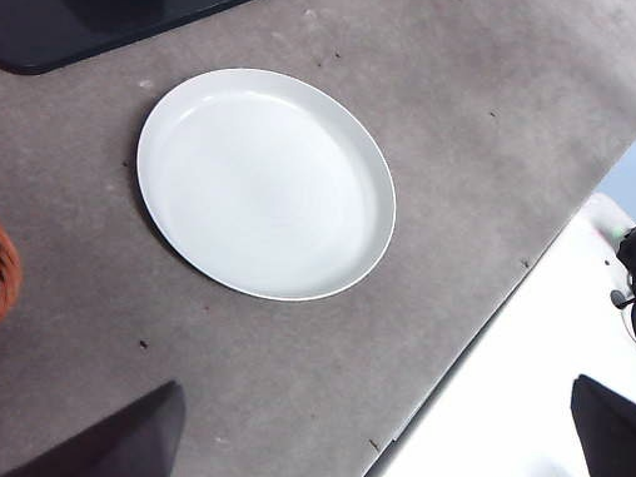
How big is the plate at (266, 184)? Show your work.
Real span ≈ 18.9 cm
Edge pixels: (145, 124), (387, 245)
Span in the image = √((387 - 145)² + (245 - 124)²) = 271 px
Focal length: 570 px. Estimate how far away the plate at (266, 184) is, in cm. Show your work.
Distance = focal length · real span / span in the image = 570 · 18.9 / 271 = 39.8 cm
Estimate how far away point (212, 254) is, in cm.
37.8
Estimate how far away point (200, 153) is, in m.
0.404
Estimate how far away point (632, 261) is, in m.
0.559
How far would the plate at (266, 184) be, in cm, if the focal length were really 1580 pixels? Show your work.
Distance = focal length · real span / span in the image = 1580 · 18.9 / 271 = 110.2 cm
